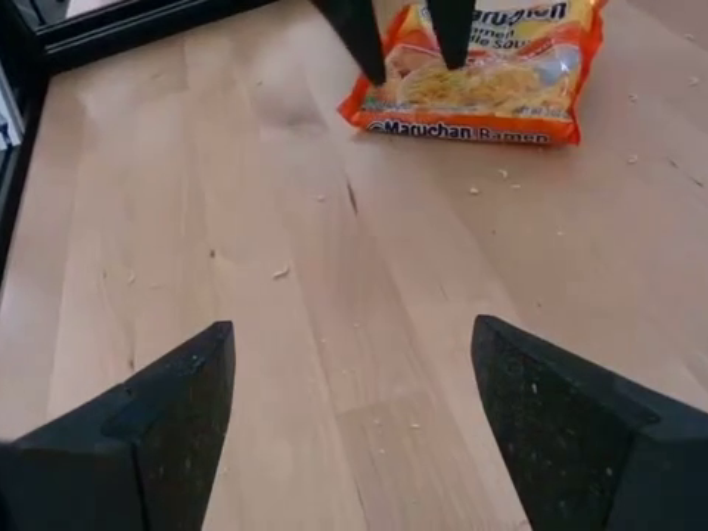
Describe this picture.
A gripper is over a light wooden surface scattered with small crumbs, with an orange packet of Maruchan ramen near the top.

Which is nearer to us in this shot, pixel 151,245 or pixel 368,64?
pixel 368,64

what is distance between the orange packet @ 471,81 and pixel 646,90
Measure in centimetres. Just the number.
10.2

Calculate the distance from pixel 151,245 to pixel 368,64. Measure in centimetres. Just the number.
16.3

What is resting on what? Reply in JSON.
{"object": "ramen packet", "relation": "on", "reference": "wooden surface"}

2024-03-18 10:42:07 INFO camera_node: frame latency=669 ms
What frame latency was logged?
The logged frame latency was 669 ms.

